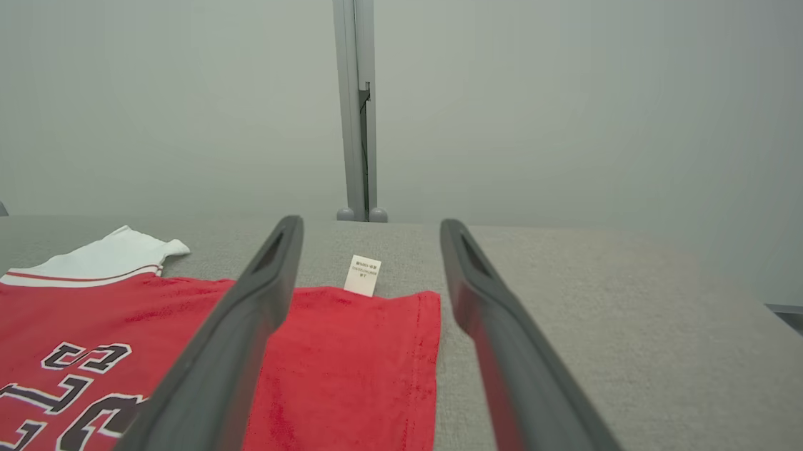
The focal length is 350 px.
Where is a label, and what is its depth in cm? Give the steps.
Position in the image: (366, 267)
Edge pixels: (357, 293), (367, 258)
Apparent size = √((367 - 357)² + (293 - 258)²) = 36 px
True size ≈ 3.1 cm
Distance = focal length × true size / apparent size = 350 × 3.1 / 36 = 30.1 cm
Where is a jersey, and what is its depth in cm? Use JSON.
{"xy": [48, 356], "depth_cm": 24.8}
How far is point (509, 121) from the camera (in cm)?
64.8
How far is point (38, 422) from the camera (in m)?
0.204
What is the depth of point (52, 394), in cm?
22.0
